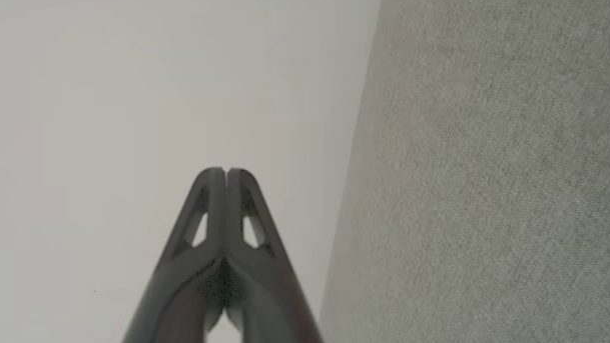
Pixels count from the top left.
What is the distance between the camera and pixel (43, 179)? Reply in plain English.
Around 61.2 cm.
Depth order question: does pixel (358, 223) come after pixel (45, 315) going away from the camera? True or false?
false
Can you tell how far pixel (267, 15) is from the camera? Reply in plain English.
Roughly 59.7 cm.
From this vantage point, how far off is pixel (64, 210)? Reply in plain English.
It's 63.6 cm away.
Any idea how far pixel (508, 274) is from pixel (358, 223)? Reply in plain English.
~20.2 cm
